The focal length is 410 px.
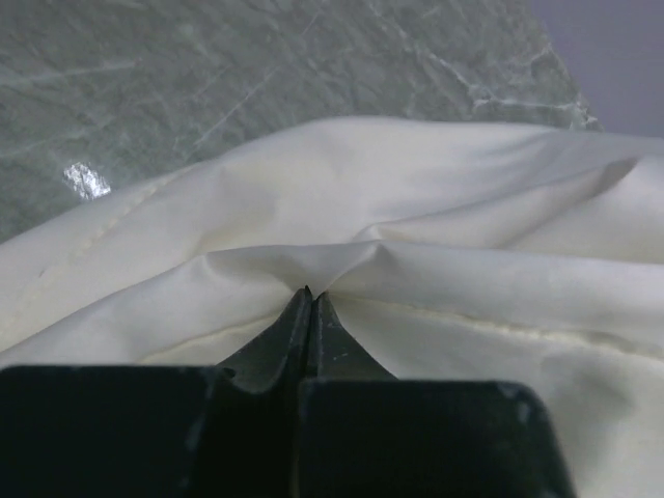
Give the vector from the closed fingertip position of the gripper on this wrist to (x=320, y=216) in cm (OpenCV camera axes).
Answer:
(0.0, -3.8, 8.2)

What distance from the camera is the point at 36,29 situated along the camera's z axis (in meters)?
0.228

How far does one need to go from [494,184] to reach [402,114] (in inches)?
5.12

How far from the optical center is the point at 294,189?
23.0 cm

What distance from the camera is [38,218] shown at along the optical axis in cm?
21.7

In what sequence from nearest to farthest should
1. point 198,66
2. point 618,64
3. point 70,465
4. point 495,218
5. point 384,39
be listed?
1. point 70,465
2. point 495,218
3. point 198,66
4. point 384,39
5. point 618,64

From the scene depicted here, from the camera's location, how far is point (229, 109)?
27.5cm

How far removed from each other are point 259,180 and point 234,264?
0.206ft

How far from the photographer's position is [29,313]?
0.642 feet

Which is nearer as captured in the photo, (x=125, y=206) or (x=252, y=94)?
(x=125, y=206)

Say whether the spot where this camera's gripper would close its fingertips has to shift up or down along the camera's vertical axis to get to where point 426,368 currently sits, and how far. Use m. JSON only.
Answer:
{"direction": "down", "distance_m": 0.038}

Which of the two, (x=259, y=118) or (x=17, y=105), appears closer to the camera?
(x=17, y=105)

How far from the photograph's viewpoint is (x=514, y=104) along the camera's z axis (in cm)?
41.4

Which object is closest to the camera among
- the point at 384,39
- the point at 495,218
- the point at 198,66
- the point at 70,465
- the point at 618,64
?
the point at 70,465

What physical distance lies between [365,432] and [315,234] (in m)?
0.200

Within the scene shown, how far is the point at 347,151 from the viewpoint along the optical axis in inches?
9.40

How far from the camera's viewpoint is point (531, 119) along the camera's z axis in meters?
0.424

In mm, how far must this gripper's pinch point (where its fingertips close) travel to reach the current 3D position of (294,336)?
51

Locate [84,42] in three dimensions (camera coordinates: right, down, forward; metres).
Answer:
(-0.146, -0.125, 0.239)

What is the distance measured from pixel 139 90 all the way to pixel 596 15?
1.482ft

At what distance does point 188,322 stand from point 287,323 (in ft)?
0.302

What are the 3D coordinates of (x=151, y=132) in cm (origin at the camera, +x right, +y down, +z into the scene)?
(-11.1, -7.4, 25.0)

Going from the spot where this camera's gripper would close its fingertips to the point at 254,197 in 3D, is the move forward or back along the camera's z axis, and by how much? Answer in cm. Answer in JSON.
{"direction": "forward", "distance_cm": 7.5}

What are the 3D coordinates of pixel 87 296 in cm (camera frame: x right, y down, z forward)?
(-12.1, 2.2, 20.0)

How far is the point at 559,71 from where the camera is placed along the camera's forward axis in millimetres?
458

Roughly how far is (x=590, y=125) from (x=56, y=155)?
1.747 feet

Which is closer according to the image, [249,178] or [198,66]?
[249,178]
